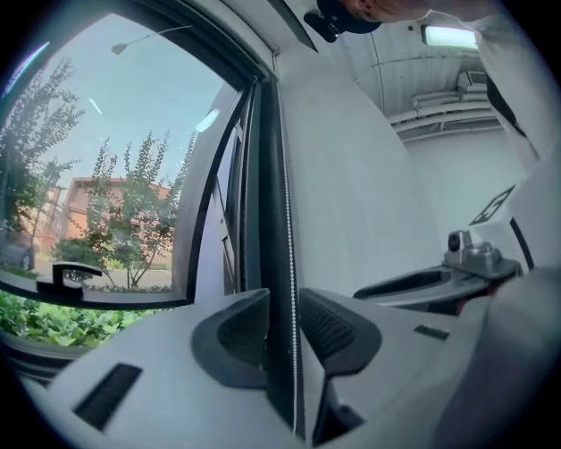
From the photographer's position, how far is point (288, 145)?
0.301 metres

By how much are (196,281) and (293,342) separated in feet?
0.935

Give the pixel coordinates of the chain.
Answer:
(288, 221)

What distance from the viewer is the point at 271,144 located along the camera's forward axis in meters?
0.282

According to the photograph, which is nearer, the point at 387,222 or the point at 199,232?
the point at 387,222

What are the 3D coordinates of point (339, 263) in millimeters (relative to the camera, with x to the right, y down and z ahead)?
(91, 61, 196)

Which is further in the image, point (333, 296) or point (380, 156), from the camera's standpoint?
point (380, 156)

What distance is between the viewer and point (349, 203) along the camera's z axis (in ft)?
0.662

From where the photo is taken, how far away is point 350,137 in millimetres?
214

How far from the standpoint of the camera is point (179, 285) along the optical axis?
0.293 metres

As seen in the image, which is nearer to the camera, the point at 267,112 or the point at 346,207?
the point at 346,207

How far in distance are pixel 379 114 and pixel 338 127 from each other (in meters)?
0.088

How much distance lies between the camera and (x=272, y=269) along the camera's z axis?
0.712 ft

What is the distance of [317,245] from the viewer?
0.726ft

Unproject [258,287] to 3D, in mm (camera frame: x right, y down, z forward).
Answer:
(-34, 97, 194)

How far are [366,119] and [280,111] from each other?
269 millimetres

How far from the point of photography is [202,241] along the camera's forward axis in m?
0.336

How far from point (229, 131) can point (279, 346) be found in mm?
543
